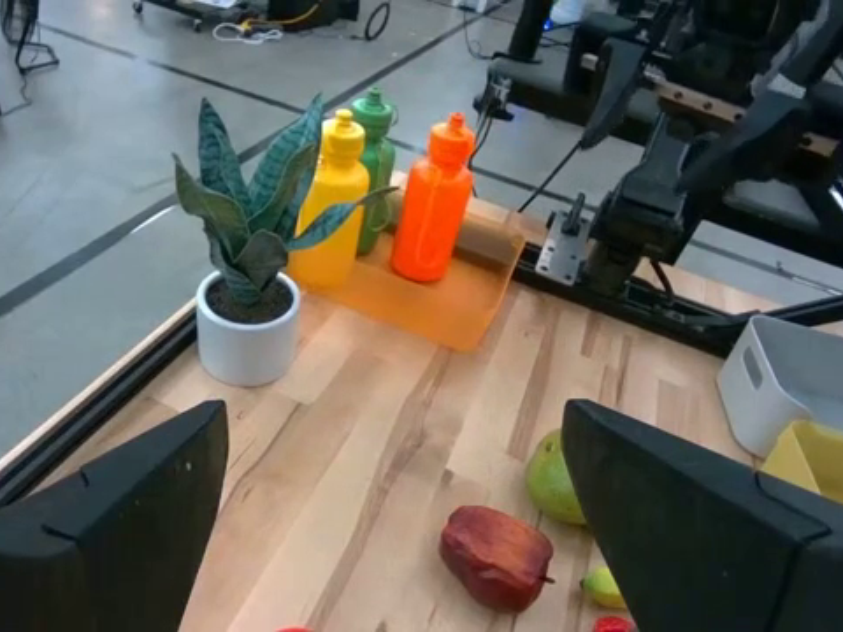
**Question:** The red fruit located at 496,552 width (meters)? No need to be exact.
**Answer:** 0.07 m, roughly.

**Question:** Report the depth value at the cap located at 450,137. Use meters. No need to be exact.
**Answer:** The cap located at 450,137 sits about 0.59 m away.

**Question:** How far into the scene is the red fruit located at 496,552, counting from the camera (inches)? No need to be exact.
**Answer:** 15 in.

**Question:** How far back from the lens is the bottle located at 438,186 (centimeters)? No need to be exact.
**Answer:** Maybe 62 cm.

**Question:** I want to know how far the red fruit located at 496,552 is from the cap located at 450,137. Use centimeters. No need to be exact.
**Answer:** About 41 cm.

